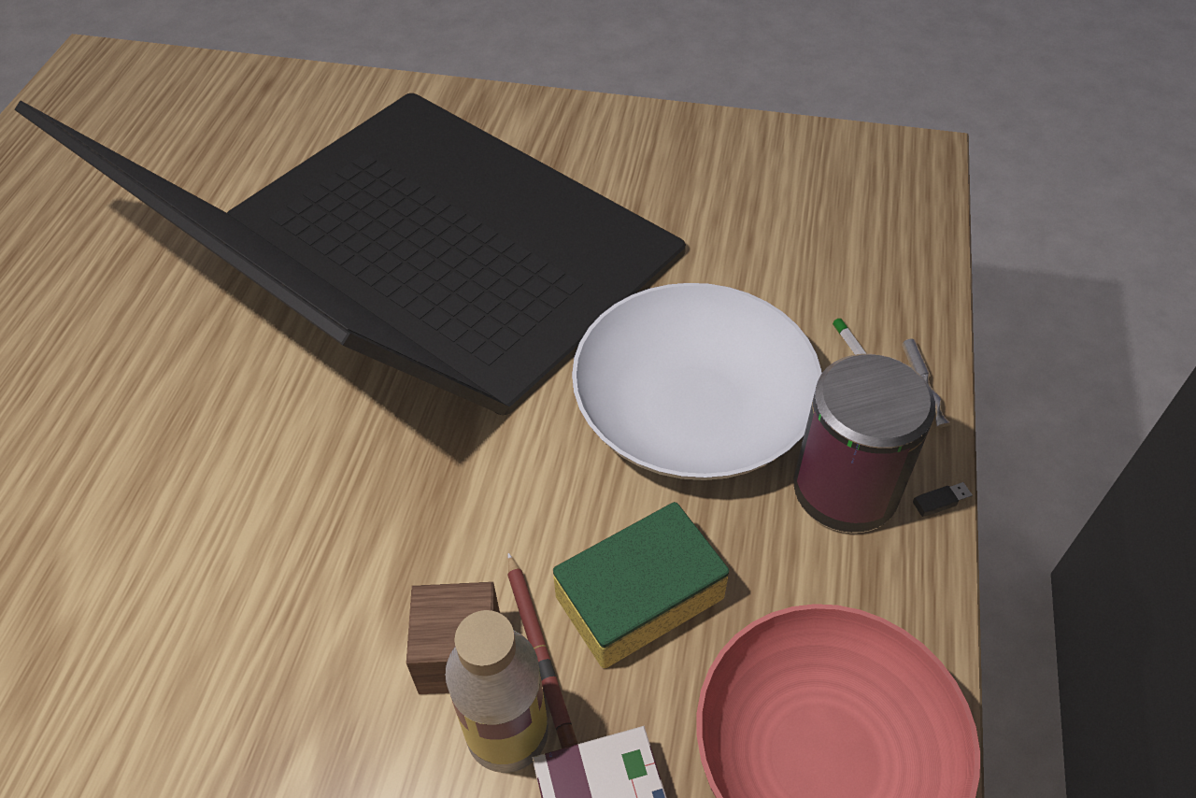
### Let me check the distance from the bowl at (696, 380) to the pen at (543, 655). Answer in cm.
24.9 cm

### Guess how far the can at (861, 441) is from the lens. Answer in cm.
62.1 cm

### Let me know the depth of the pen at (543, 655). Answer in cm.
64.3 cm

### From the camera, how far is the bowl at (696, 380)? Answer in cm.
78.3 cm

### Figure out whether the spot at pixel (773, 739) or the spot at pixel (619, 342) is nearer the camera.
the spot at pixel (773, 739)

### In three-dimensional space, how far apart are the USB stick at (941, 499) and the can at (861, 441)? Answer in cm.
12.7 cm

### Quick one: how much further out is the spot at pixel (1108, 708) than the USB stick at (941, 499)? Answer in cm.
54.0 cm

